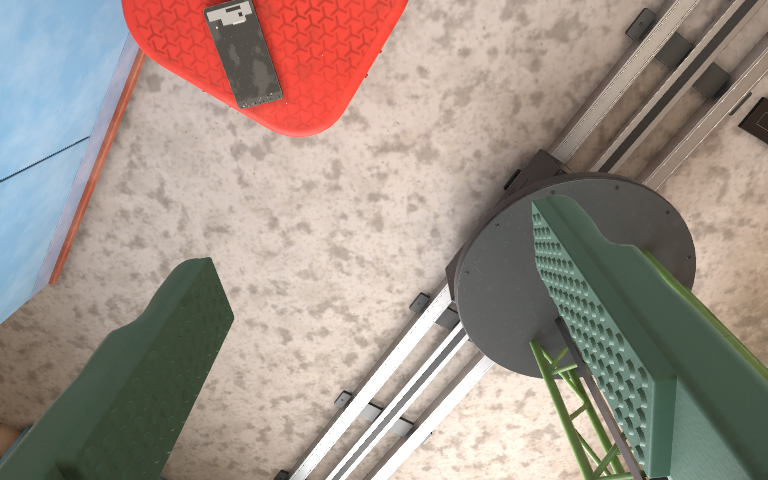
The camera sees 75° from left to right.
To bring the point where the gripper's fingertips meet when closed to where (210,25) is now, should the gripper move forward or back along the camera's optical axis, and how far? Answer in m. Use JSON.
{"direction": "forward", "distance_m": 0.496}

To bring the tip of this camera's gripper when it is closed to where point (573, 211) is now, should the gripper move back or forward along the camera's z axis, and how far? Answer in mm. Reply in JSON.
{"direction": "back", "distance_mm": 24}

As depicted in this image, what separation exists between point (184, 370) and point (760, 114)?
138.7 cm

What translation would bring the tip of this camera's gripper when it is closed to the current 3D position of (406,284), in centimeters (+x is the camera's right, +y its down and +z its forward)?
(6.3, 11.4, 120.7)

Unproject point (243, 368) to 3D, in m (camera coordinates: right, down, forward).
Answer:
(-0.415, 0.379, 1.487)

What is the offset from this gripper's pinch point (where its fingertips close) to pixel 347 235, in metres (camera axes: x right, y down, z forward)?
(-0.091, -0.017, 1.142)

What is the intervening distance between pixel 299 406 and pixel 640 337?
5.197 feet

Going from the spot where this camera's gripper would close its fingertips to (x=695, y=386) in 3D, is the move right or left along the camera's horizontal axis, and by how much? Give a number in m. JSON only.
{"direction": "right", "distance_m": 0.045}

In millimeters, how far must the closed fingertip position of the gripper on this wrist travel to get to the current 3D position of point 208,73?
620

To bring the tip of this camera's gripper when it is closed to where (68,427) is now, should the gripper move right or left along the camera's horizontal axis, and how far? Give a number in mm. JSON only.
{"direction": "left", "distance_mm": 51}

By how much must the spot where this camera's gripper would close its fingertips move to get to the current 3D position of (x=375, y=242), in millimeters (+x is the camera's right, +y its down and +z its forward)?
(-19, 1, 1151)

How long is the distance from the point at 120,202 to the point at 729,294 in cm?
160.9

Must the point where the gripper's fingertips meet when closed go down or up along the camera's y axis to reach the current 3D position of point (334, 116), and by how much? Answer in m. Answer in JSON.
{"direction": "up", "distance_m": 0.177}

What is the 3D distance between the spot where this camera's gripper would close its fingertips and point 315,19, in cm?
58.0

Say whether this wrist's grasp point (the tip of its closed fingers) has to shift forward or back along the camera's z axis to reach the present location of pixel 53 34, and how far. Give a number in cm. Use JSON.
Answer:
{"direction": "forward", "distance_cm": 59.4}

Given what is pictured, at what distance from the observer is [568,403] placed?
1.541m

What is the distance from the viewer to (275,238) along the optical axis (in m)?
1.293

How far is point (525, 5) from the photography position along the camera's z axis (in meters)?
1.046

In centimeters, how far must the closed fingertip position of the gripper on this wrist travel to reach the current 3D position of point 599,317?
7.0

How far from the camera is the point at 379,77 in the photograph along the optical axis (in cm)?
111.3
